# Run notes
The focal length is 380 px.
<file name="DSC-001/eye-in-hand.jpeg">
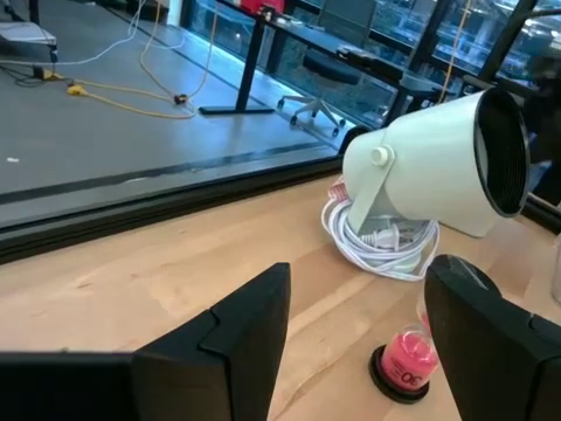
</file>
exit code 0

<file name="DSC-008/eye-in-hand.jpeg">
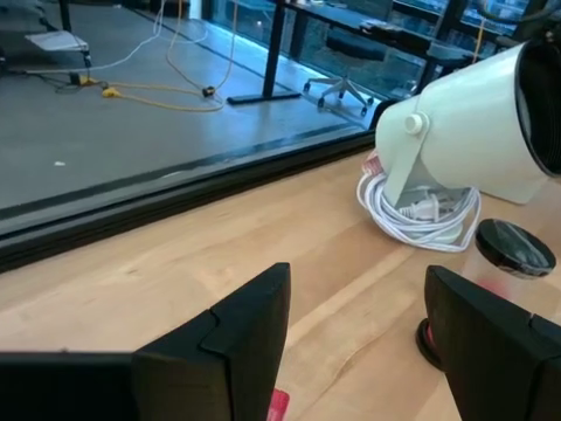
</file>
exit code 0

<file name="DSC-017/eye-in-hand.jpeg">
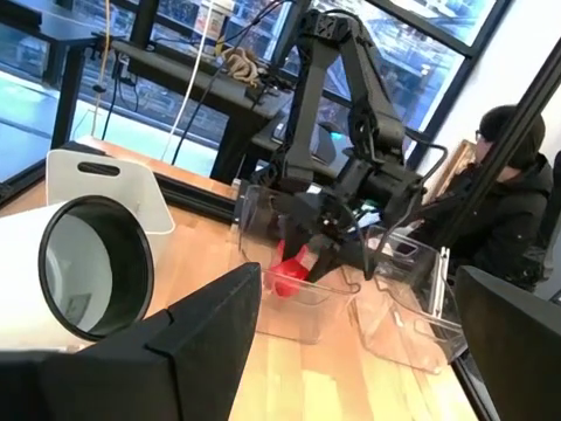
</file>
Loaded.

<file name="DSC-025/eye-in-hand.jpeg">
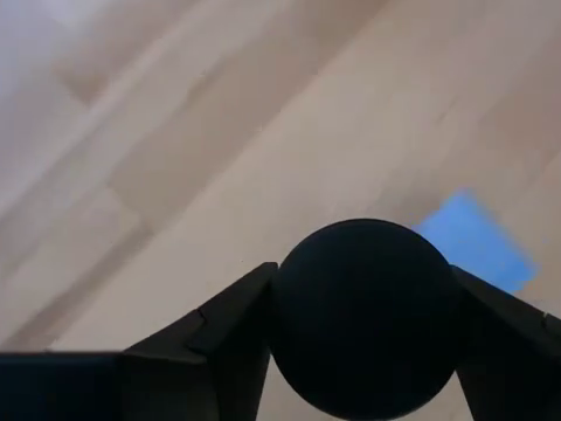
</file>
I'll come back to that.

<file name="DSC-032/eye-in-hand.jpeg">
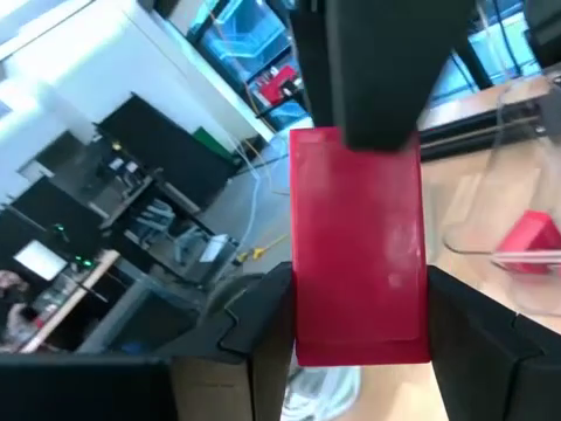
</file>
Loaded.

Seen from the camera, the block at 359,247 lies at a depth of 0.3 ft.
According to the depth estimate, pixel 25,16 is 11.9 ft from the camera.
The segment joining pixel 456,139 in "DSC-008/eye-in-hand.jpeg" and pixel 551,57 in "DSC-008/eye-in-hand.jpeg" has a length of 0.3 ft.
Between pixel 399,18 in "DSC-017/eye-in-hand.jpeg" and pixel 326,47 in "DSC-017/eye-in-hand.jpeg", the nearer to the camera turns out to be pixel 326,47 in "DSC-017/eye-in-hand.jpeg".
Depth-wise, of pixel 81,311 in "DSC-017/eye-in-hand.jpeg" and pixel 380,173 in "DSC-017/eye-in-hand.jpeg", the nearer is pixel 81,311 in "DSC-017/eye-in-hand.jpeg".
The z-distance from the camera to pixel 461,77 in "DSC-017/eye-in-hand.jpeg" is 10.6 ft.
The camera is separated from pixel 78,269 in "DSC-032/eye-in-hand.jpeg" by 9.8 ft.
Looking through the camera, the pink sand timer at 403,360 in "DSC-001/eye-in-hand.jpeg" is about 0.8 ft away.
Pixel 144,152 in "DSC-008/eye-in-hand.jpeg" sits 7.0 ft from the camera.
